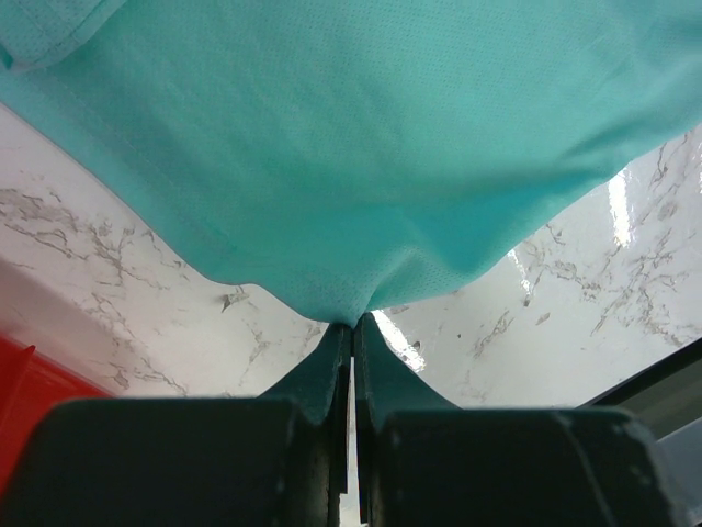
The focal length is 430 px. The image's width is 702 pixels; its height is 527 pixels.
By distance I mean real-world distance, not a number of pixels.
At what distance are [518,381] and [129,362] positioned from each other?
0.822ft

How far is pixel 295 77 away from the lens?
151mm

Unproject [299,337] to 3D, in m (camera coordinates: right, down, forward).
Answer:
(-0.030, 0.038, 0.224)

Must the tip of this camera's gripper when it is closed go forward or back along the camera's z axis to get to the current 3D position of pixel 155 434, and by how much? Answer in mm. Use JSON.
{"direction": "back", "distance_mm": 117}

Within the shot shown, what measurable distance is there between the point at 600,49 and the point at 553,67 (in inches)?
0.83

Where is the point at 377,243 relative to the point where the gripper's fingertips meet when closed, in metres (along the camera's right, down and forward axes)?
(0.010, -0.028, 0.032)

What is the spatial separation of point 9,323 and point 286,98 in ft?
0.478

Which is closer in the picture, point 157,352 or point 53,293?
point 53,293

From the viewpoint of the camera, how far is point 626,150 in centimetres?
20.4

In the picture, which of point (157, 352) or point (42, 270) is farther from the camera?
point (157, 352)

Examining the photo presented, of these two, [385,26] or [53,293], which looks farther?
[53,293]

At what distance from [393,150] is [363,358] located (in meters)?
0.104

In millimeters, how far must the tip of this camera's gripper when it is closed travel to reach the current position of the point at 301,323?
75

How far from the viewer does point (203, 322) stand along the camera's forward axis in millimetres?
202

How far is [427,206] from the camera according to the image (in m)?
0.194

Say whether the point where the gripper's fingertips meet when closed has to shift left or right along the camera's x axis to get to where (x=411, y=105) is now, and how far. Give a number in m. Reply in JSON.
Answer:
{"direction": "right", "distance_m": 0.023}

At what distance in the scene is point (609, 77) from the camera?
0.182 m

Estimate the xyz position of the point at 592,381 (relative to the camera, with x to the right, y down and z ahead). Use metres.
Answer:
(0.188, 0.093, 0.340)

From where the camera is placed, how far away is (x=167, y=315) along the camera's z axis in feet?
0.636

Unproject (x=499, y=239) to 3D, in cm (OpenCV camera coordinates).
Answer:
(6.7, -1.2, 20.2)

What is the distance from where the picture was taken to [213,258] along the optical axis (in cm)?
18.1

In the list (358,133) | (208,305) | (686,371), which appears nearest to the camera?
(358,133)

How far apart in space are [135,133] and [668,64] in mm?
218

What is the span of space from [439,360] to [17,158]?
22.8 centimetres

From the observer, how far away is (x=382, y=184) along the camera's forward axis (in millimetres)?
184

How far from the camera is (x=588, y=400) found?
357 millimetres

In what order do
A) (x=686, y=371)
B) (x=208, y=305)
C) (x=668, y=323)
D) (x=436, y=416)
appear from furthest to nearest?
(x=686, y=371) → (x=668, y=323) → (x=208, y=305) → (x=436, y=416)
